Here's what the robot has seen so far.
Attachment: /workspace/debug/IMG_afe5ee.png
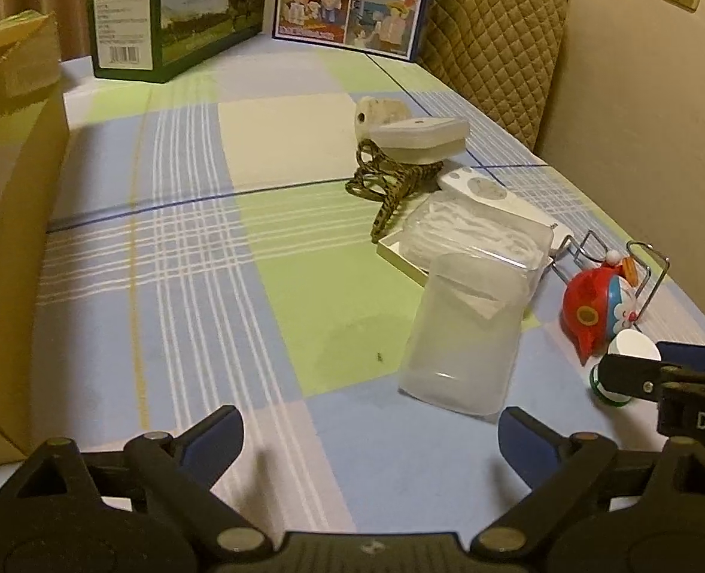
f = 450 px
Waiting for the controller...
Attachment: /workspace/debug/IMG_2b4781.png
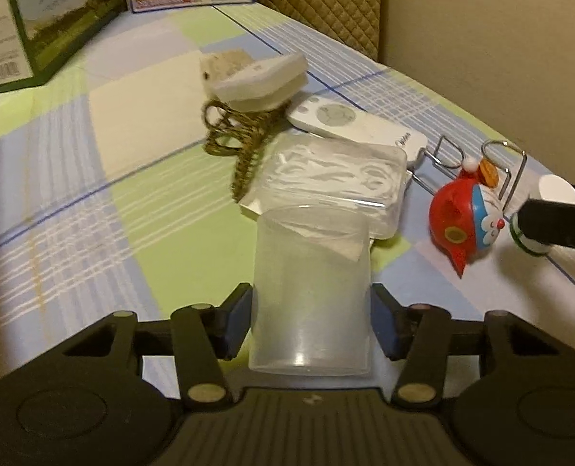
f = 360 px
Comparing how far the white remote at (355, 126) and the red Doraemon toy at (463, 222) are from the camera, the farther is the white remote.
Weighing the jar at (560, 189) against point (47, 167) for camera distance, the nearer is the jar at (560, 189).
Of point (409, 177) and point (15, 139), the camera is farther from point (15, 139).
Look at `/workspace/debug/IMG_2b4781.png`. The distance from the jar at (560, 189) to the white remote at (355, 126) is 16.4 centimeters.
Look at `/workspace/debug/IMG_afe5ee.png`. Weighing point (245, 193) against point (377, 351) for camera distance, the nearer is point (377, 351).
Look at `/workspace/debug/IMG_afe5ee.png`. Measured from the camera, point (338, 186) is 33.4 centimeters away.
